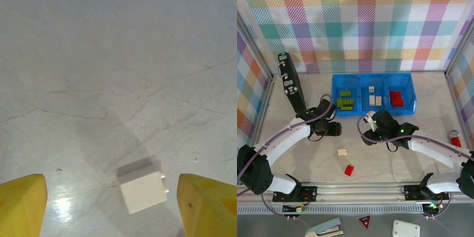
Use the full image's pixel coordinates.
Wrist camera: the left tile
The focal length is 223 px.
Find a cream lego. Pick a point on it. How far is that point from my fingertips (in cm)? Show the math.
Where the fingertips would meet: at (111, 185), depth ≈ 9.3 cm
Cream lego: at (142, 191), depth ≈ 20.3 cm
Forward = object depth - fingertip depth = 20.3 - 9.3 = 11.0 cm
Right of the fingertips ≈ 2.9 cm
Down from the fingertips ≈ 4.7 cm
Total distance = sqrt(forward^2 + right^2 + down^2) = sqrt(11.0^2 + 2.9^2 + 4.7^2) = 12.3 cm
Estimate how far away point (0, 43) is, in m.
0.183
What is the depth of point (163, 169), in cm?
22.0
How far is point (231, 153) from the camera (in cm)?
23.0
